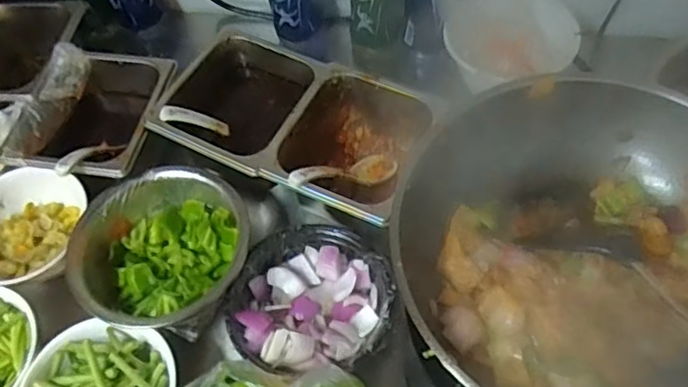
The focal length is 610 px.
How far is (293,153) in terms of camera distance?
0.69 meters

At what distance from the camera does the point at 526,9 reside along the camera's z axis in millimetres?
796

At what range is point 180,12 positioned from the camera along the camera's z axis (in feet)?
3.11

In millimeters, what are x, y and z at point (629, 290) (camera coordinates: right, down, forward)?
(247, 84, 518)

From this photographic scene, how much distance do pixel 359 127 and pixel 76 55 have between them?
35.5 cm

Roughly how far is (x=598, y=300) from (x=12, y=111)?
2.202 ft

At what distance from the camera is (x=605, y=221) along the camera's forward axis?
58.1 cm

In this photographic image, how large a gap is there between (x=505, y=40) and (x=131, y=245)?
1.707 feet

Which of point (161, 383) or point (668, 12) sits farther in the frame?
point (668, 12)

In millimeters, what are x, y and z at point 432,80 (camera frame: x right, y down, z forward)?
(128, -163, 879)

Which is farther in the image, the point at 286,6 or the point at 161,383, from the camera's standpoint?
the point at 286,6

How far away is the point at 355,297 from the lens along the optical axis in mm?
646

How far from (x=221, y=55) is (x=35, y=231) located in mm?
298

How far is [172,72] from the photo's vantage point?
739 millimetres

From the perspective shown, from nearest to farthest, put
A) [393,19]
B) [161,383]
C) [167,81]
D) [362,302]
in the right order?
[161,383], [362,302], [167,81], [393,19]

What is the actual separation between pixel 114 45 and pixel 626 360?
2.730 feet

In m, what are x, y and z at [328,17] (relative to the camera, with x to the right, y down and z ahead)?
(-0.022, -0.259, 0.903)

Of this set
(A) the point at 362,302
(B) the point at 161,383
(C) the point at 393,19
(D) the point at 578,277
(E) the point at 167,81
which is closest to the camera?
(D) the point at 578,277

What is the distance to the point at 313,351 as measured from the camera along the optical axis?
1.973 ft

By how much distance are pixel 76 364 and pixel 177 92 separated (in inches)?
12.69

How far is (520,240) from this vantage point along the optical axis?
1.901 feet

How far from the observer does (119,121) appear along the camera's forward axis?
33.87 inches

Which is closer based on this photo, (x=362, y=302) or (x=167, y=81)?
(x=362, y=302)
